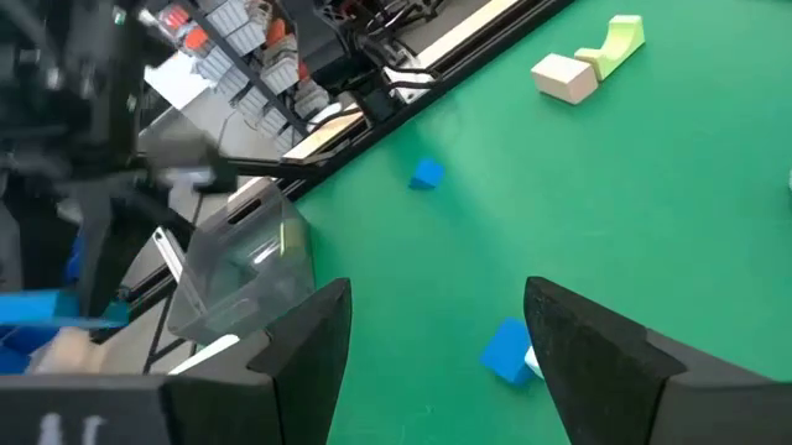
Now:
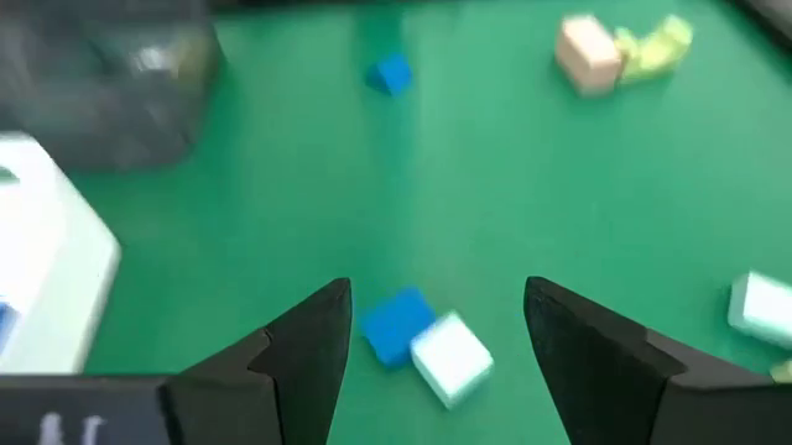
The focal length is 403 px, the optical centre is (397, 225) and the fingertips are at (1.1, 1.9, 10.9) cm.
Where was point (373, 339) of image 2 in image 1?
[496, 368]
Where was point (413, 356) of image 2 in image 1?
[535, 371]
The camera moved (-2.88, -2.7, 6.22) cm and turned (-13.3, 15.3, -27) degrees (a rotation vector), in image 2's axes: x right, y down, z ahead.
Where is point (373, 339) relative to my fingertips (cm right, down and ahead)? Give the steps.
Match in image 1: (496, 368)
Lens distortion: small
With the camera's turn undone = (496, 368) rotated by (13.3, -15.3, 27) degrees = (338, 274)
Parallax in y = 274 - 339 = -65 px
Pixels from centre = 274 - 225 = 49 px
Depth = (focal length × move down - pixels from centre × move ahead) / parallax = (403 × (-2.7) - 49 × 6.22) / (-65) = (-1088.1 - 304.78) / (-65) = -1392.88 / (-65) = 21.4 cm
Right of the camera = (x - centre x) × depth / focal length = (373 - 397) × 21.4 / 403 = -1.3 cm
Down from the camera = (y - centre y) × depth / focal length = (339 - 225) × 21.4 / 403 = 6.1 cm
Offset = (right, down, depth) - fingertips = (-1.3, 6.1, 21.4) - (1.1, 1.9, 10.9) = (-2.4, 4.2, 10.5) cm
Between the fingers? no
